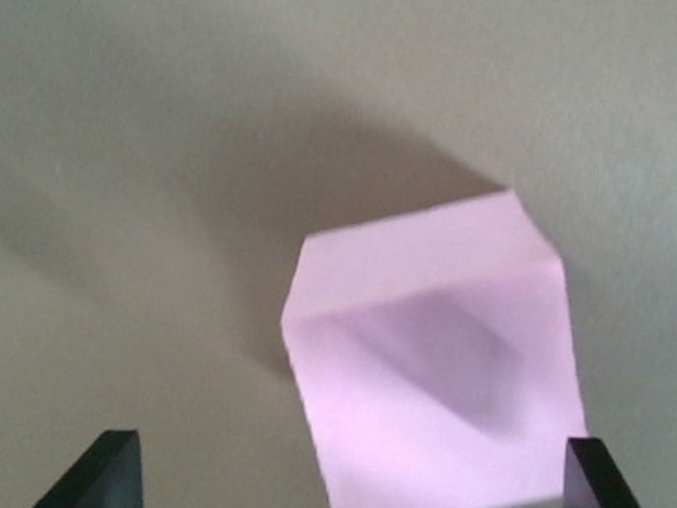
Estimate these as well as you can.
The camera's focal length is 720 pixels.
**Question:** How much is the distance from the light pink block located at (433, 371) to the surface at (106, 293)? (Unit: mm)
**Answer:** 110

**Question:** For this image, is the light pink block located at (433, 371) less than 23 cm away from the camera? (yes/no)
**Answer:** yes

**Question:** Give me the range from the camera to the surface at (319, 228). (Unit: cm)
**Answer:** 21.1

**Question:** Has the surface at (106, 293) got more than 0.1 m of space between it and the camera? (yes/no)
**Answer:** yes

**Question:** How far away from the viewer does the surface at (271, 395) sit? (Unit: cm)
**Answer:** 23.0

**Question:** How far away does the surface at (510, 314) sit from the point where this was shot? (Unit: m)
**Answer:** 0.151

